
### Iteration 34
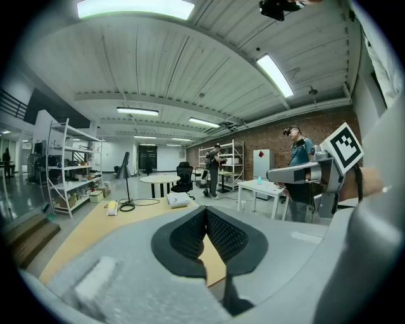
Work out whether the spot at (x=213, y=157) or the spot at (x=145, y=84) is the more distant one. the spot at (x=213, y=157)
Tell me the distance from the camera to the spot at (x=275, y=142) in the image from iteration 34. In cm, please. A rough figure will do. around 259cm

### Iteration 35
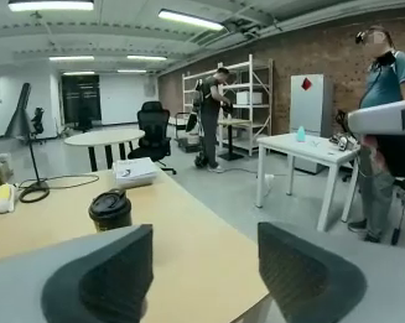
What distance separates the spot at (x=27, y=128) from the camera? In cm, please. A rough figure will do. around 58cm
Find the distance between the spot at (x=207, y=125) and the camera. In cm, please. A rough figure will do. around 259cm
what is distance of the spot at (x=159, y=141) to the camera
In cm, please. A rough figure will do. around 251cm
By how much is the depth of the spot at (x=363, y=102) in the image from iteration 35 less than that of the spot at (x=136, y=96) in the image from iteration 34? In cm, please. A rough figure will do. 80cm
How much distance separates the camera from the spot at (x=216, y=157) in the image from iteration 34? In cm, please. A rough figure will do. around 255cm
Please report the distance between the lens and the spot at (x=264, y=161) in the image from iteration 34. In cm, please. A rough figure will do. around 241cm
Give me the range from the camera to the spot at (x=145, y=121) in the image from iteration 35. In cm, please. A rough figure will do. around 246cm
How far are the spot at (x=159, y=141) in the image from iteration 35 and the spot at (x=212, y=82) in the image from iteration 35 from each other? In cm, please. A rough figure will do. around 109cm
